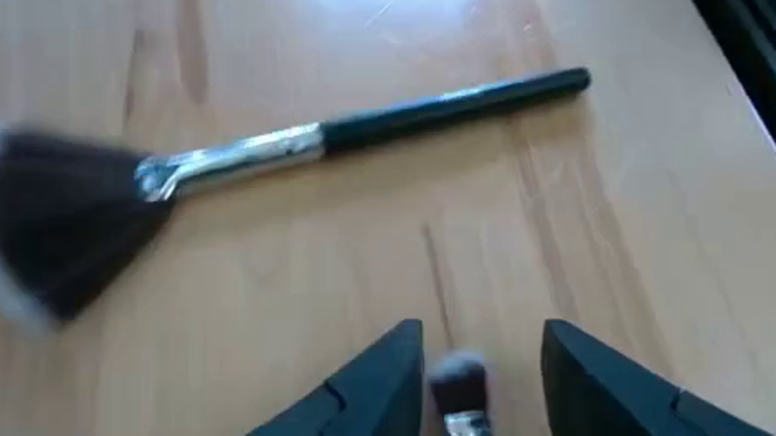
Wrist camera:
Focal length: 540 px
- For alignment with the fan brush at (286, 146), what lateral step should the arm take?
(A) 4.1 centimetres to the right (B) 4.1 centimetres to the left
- (B) 4.1 centimetres to the left
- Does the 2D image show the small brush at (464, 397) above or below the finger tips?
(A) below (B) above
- (A) below
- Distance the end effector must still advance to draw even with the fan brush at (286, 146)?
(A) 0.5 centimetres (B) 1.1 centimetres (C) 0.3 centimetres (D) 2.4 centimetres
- (D) 2.4 centimetres
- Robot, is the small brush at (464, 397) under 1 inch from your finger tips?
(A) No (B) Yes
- (B) Yes
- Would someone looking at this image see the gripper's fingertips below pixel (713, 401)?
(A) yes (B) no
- (B) no
